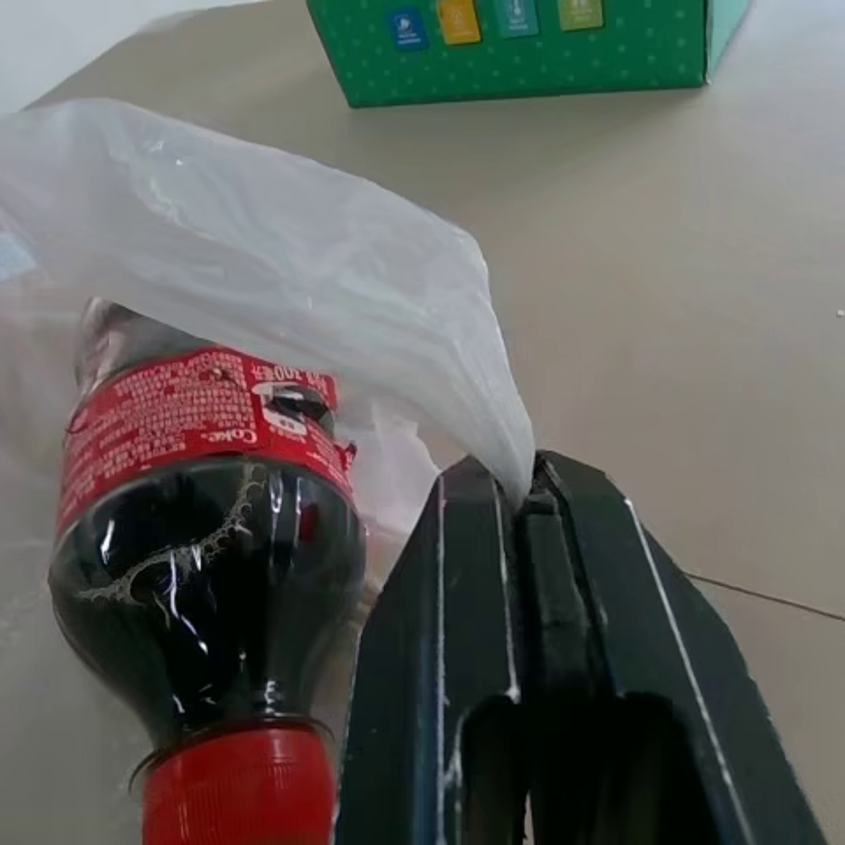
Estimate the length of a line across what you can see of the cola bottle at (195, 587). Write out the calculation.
True span ~ 5.4 cm
Edges: (50, 569), (355, 607)
Span in the image = sqrt((355 - 50)**2 + (607 - 569)**2) = 307 px
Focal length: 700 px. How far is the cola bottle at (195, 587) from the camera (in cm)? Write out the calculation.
Distance = focal length * true span / span in the image = 700 * 5.4 / 307 = 12.3 cm
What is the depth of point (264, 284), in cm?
11.5
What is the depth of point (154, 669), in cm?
10.9
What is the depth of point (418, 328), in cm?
10.5
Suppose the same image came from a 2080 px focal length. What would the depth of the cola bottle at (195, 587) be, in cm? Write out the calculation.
Distance = focal length * true span / span in the image = 2080 * 5.4 / 307 = 36.6 cm
